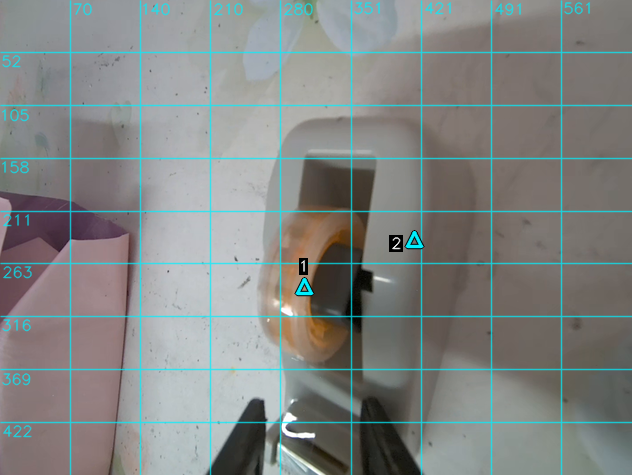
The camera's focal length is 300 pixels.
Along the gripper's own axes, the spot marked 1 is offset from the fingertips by 0.0 in left, 1.8 in up and 0.0 in back.
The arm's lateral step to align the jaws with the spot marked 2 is 1.0 in right.
